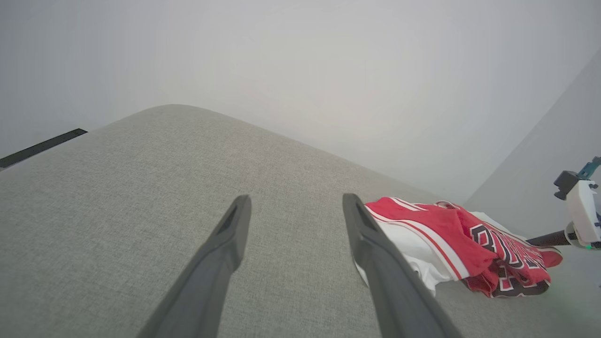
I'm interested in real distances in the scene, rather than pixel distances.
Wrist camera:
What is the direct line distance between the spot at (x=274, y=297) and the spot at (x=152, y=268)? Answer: about 108 mm
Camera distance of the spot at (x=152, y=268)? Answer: about 192 mm
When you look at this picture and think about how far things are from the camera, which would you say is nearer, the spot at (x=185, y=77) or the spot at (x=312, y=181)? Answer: the spot at (x=312, y=181)
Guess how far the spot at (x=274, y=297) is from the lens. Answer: about 203 mm
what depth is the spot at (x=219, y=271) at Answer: about 69 mm
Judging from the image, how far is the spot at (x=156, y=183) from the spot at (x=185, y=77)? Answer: about 493 mm
